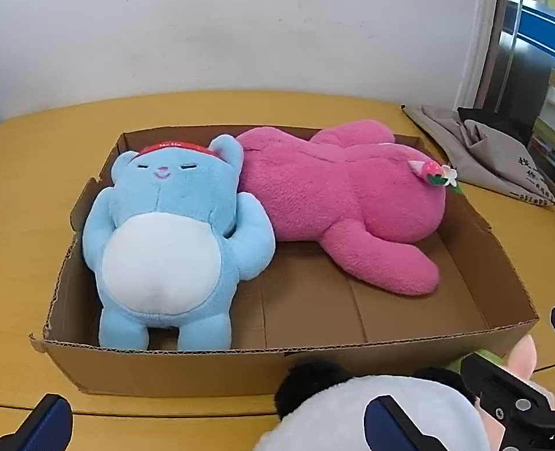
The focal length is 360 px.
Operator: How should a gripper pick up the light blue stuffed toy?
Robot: Gently, around its soft body
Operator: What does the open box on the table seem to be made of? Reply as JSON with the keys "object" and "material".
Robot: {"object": "box", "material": "cardboard"}
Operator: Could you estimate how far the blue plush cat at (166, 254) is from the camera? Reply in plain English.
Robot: The z-distance from the camera to the blue plush cat at (166, 254) is 25.8 centimetres.
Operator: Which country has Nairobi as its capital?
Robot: Kenya
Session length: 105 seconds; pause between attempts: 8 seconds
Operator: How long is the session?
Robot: 105 seconds
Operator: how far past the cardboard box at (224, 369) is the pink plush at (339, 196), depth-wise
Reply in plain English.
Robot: How much farther the pink plush at (339, 196) is than the cardboard box at (224, 369) from the camera: 13.9 centimetres.
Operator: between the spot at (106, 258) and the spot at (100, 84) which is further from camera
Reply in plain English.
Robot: Between the spot at (106, 258) and the spot at (100, 84), the greater distance from the camera belongs to the spot at (100, 84).
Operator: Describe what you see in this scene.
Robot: An open cardboard box sits on a yellow table with a light blue plush bear and a pink plush toy lying inside it. A black and white plush and part of a pale pink one are in front of the box, and a grey fabric item lies at the back right. Dark gripper parts show along the bottom edge.
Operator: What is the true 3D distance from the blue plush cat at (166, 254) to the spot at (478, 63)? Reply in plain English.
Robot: In the real scene, the blue plush cat at (166, 254) and the spot at (478, 63) are separated by 108.0 centimetres, point to point.
